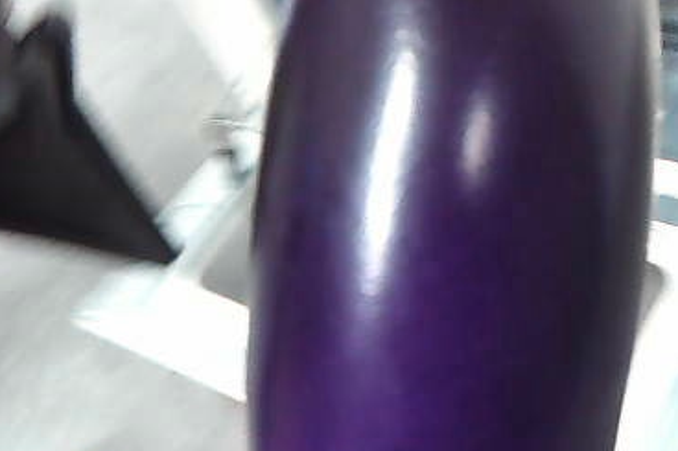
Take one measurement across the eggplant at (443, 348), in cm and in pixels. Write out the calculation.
Physical size ≈ 3.8 cm
Opposite edges: (251, 342), (630, 355)
Apparent size = sqrt((630 - 251)^2 + (355 - 342)^2) = 379 px
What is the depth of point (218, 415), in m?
0.421
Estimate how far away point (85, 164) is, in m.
0.266
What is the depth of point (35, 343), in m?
0.483
